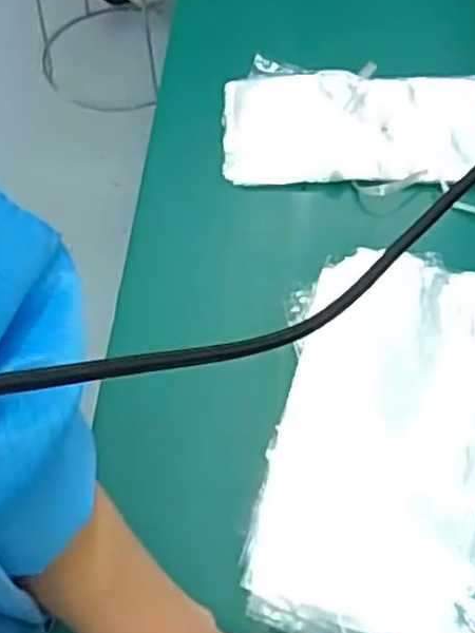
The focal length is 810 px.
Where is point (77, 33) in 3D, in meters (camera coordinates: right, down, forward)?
(-0.387, -0.687, 1.933)

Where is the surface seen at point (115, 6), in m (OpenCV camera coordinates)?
(-0.299, -0.761, 1.954)

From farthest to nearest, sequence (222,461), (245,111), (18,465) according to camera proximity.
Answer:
1. (245,111)
2. (222,461)
3. (18,465)

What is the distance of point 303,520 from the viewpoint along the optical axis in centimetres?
49.3

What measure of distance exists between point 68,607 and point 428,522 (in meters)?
0.22

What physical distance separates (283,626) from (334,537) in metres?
0.06

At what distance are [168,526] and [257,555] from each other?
0.184ft

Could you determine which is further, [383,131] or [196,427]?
[383,131]

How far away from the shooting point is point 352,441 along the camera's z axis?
51.0 centimetres

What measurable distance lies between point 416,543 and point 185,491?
0.464 ft

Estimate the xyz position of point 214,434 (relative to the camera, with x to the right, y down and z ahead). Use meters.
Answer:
(-0.014, 0.075, 0.522)

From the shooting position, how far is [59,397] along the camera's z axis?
0.32 m

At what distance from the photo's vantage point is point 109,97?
186.4 centimetres

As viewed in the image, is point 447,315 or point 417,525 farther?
point 447,315

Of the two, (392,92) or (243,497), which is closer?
(243,497)

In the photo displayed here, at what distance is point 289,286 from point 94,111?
4.575 ft

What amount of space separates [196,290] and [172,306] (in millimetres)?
22

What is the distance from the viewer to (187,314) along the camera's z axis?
578 millimetres

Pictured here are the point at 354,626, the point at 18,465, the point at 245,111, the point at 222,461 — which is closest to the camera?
the point at 18,465

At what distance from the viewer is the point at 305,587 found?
1.548ft

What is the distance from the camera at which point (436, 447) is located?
0.50 meters

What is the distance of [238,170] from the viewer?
25.69 inches

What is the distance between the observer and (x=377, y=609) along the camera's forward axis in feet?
1.52
